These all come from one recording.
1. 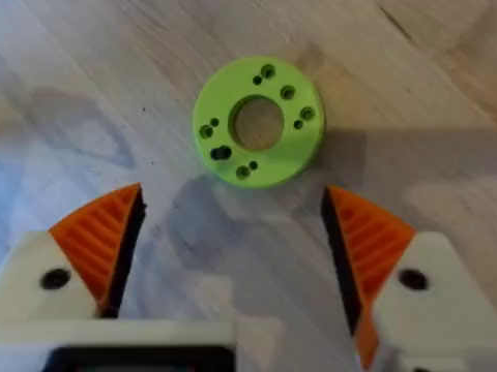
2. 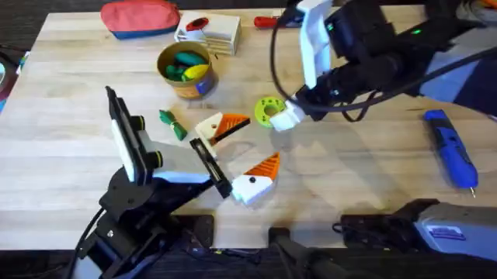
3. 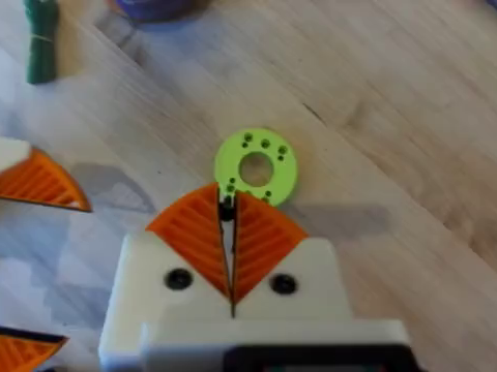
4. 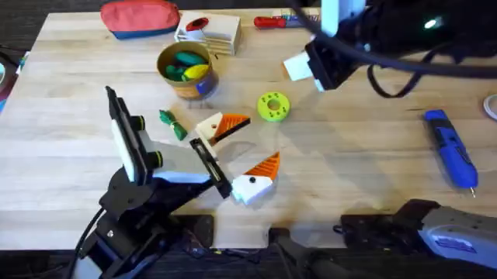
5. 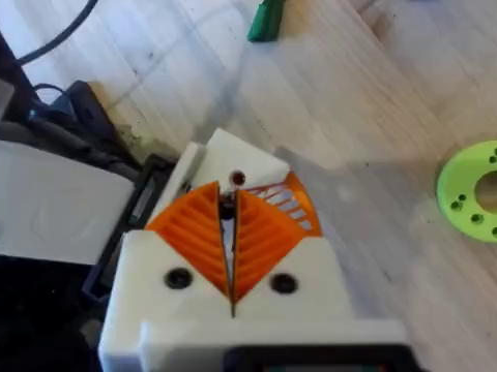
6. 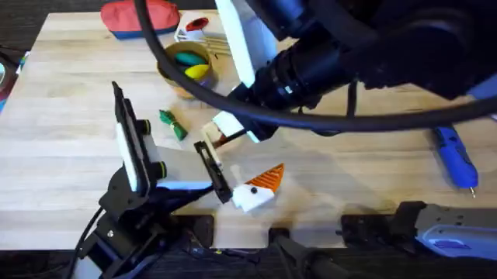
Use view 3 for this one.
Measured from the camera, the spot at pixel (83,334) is 41.0 cm away.
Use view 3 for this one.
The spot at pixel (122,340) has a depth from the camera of 11.3 cm.
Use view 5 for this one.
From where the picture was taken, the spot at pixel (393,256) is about 38.0 cm away.
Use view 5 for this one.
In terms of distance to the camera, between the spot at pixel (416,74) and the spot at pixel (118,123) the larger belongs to the spot at pixel (118,123).
